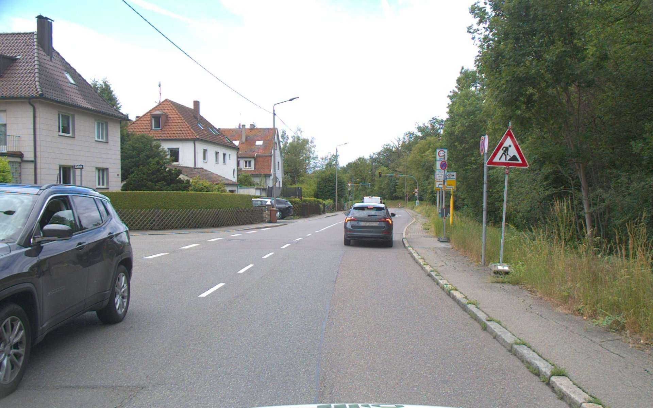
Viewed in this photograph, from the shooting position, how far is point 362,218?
18222 mm

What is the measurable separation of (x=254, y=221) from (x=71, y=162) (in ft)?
35.7

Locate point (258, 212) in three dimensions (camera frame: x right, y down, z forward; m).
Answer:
(-4.56, 0.70, 34.19)

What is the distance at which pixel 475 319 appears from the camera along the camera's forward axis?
293 inches

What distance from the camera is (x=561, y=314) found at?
731 cm

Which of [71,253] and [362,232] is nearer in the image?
[71,253]

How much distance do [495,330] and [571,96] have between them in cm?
1562

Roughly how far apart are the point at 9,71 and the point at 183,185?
11233mm

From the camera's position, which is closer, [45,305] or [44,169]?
[45,305]

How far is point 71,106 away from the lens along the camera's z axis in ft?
99.4

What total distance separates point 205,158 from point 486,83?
40.2 metres

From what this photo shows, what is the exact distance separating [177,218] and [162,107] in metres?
30.0

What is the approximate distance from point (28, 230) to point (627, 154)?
17080 mm

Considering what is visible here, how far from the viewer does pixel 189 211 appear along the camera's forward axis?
27.8 metres

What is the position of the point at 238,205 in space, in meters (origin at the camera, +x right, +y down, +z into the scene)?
(-5.52, 0.25, 32.51)

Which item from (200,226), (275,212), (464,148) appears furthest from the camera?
(464,148)

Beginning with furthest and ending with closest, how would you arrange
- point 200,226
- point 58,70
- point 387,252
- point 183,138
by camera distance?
point 183,138
point 58,70
point 200,226
point 387,252

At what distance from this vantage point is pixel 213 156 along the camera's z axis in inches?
2201

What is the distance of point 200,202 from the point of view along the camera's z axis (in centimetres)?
2871

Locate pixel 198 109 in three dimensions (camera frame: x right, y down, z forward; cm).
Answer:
(-1417, -919, 5831)

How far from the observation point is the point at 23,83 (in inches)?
1164

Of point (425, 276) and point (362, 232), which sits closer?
point (425, 276)

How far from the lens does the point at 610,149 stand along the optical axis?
18954 mm
